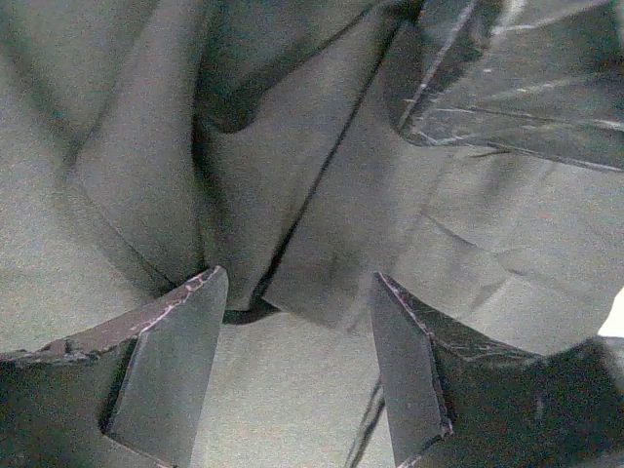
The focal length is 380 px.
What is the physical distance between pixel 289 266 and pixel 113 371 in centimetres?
10.2

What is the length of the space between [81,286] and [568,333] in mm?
272

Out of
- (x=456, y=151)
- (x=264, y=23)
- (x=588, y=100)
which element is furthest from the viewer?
(x=456, y=151)

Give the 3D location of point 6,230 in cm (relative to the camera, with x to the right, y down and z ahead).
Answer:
(-11.3, -0.3, 14.0)

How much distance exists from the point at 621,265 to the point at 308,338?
0.641ft

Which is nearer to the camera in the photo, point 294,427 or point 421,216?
point 421,216

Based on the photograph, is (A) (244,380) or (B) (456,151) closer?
(B) (456,151)

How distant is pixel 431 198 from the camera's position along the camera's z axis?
6.83 inches

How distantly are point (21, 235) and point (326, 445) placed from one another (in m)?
0.192

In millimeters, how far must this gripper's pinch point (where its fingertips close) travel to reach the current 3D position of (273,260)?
20

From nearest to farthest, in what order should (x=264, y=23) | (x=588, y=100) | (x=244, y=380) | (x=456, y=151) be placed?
1. (x=588, y=100)
2. (x=264, y=23)
3. (x=456, y=151)
4. (x=244, y=380)

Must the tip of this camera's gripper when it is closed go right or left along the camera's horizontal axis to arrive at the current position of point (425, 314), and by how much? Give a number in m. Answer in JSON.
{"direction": "right", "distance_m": 0.035}

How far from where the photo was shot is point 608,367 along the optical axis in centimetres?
3.4

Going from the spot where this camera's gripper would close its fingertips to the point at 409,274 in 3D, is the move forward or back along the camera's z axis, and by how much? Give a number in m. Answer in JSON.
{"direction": "forward", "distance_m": 0.033}

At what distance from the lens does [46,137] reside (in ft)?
0.439

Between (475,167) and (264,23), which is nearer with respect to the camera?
(264,23)

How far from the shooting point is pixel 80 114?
13.4 centimetres

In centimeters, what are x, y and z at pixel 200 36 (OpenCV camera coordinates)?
(-3.8, -6.8, 12.9)

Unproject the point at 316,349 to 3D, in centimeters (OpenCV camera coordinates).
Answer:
(0.2, 5.8, 20.0)

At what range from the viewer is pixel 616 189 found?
0.210 meters

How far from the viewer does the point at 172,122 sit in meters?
0.125

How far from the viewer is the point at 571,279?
0.738 feet

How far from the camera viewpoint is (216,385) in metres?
0.191

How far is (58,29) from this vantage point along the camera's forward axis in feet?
0.409

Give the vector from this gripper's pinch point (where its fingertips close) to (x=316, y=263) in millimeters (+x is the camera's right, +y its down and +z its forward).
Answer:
(8, -5, 20)

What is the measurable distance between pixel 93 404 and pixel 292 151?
108mm

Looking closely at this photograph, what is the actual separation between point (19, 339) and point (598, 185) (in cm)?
29.0
